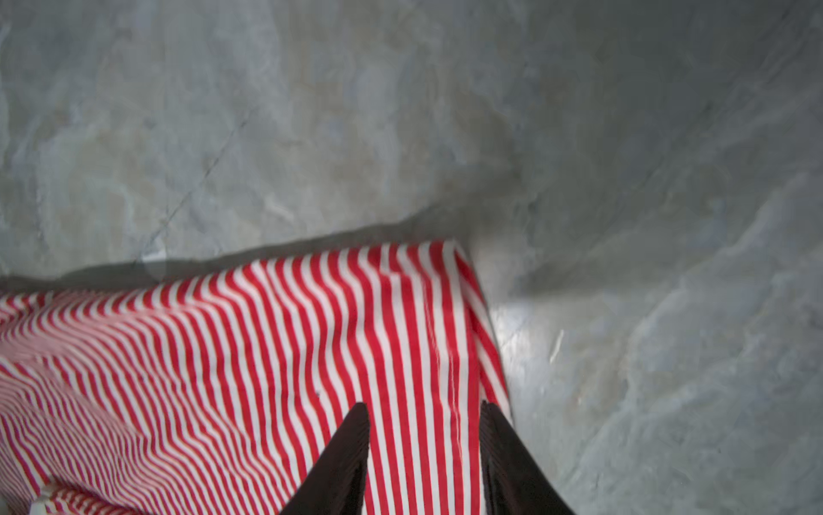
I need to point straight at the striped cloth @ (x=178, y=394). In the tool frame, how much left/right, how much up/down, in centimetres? left: 14.4; down: 5.9
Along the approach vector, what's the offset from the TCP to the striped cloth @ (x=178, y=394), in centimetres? 5.8
